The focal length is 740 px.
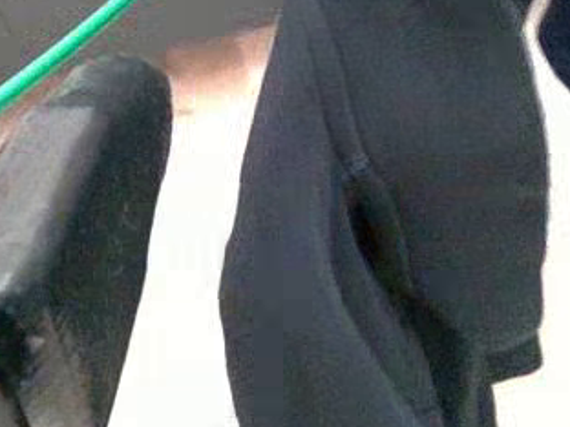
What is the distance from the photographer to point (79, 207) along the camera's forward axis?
0.219 ft

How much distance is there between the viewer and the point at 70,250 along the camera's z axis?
0.213ft

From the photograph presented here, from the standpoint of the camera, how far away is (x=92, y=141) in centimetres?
7.3

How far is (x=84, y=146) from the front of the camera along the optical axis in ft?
0.23

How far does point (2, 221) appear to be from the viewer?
64 mm

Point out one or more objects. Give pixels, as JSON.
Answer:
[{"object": "black garment", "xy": [410, 104]}]
